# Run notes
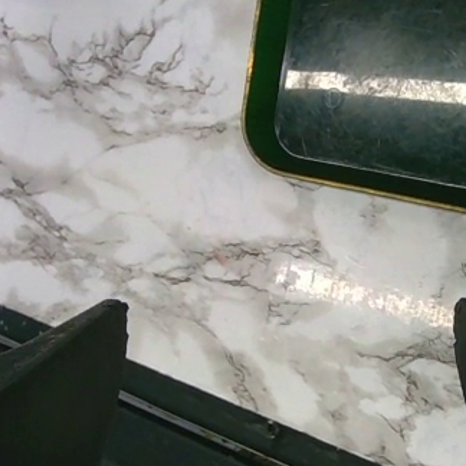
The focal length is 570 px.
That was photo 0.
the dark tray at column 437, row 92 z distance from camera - 0.29 m.
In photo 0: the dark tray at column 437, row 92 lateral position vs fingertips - Right by 0.07 m.
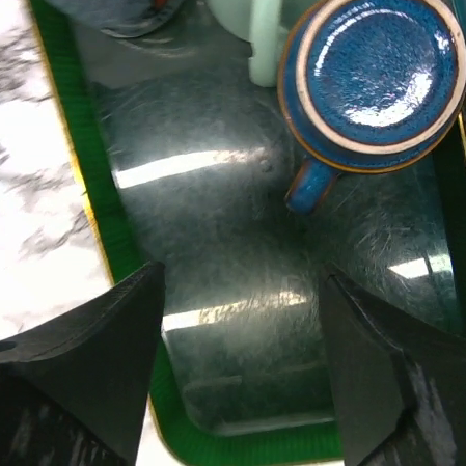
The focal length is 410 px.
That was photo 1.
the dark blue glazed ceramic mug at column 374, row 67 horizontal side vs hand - Right.
